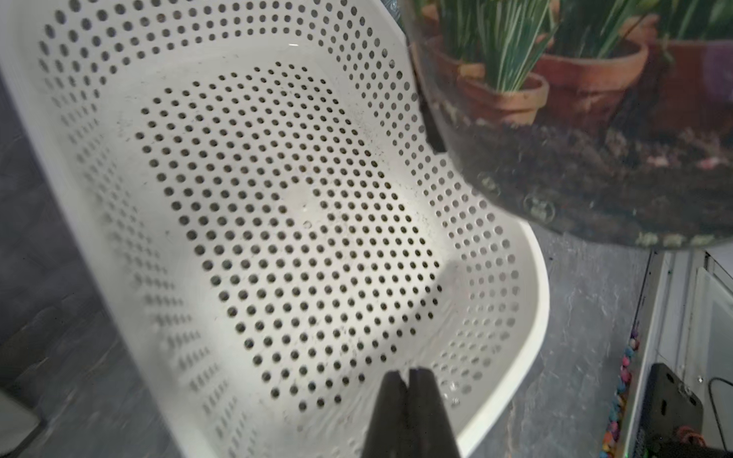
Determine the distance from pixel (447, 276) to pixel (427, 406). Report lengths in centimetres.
Approx. 22.8 cm

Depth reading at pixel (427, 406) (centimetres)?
Approx. 8.0 cm

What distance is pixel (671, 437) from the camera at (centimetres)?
Approx. 32.1 cm

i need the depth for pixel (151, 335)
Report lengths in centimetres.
Approx. 16.1 cm

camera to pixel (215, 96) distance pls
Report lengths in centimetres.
Approx. 29.1 cm

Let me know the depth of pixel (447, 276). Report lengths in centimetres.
Approx. 30.1 cm

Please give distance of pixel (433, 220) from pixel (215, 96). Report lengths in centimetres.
Approx. 21.3 cm

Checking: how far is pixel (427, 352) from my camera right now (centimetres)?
Approx. 27.3 cm

